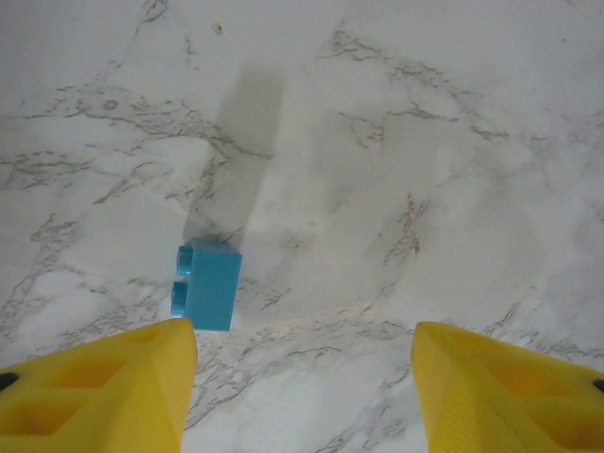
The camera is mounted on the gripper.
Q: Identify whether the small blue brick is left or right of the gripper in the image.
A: left
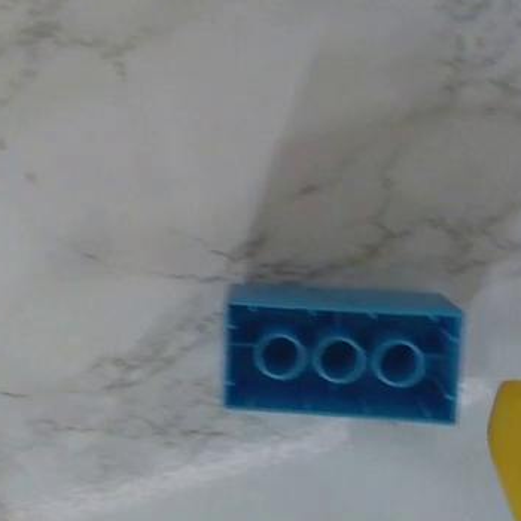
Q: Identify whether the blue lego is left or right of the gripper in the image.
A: right
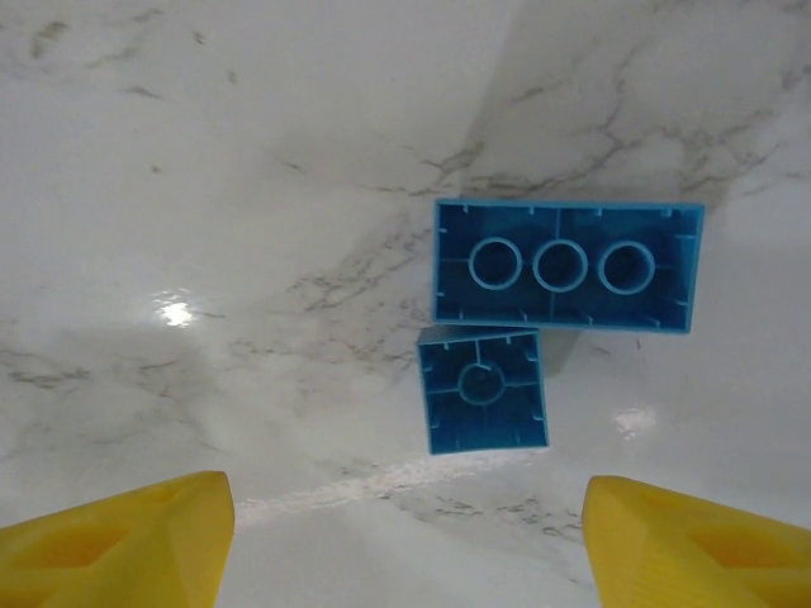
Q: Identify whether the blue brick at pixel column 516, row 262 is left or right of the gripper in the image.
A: right
